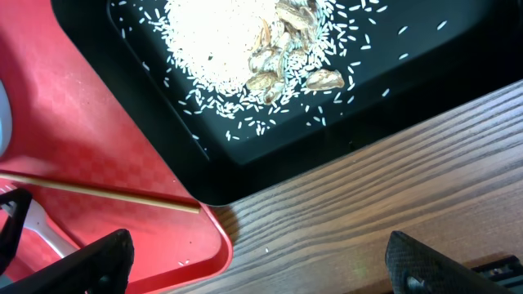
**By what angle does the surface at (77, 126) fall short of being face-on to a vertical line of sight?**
approx. 1°

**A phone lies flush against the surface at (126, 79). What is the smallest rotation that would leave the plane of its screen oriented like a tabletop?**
approx. 72°

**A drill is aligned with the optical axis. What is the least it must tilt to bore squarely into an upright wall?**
approx. 63°

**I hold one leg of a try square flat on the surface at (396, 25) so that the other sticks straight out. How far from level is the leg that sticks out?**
approx. 89°

